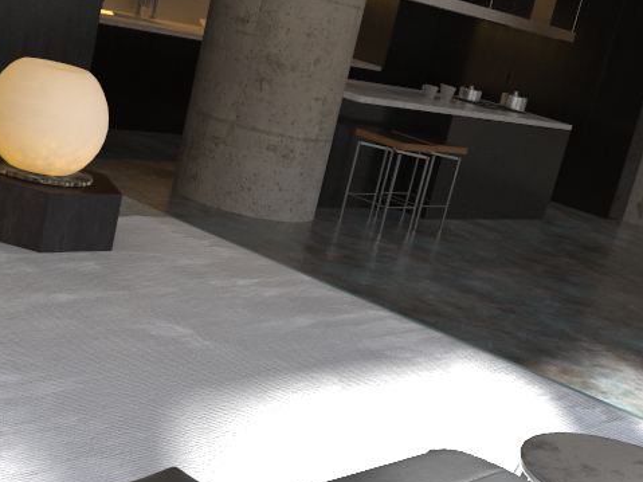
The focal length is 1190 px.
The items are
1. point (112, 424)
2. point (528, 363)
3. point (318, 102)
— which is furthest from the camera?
point (318, 102)

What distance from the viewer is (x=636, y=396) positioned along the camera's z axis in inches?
245

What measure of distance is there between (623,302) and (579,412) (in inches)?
187

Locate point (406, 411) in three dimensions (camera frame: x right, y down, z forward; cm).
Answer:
(26, 53, 364)

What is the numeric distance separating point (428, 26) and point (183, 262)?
985 centimetres

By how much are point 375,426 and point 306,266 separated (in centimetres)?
393

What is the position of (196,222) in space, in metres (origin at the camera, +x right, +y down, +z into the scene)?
(-0.82, -0.12, 7.84)

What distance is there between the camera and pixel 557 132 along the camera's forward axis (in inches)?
450

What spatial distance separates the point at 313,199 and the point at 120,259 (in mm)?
4240

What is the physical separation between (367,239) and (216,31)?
180cm

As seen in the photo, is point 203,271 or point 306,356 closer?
point 306,356

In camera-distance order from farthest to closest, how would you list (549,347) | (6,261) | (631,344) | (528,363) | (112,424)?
1. (631,344)
2. (549,347)
3. (528,363)
4. (6,261)
5. (112,424)

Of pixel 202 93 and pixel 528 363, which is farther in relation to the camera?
pixel 202 93

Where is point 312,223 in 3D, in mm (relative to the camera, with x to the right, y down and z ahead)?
(-69, -124, 8741)

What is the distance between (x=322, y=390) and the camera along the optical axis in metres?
3.64

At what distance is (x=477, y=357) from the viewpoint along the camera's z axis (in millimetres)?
4452

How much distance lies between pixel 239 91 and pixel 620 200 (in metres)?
6.18

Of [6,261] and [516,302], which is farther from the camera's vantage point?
[516,302]

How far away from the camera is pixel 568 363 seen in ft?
21.5

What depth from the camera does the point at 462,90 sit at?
11206 mm

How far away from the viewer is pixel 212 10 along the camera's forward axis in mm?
8480

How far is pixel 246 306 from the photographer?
172 inches

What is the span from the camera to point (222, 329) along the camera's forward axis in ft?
13.2
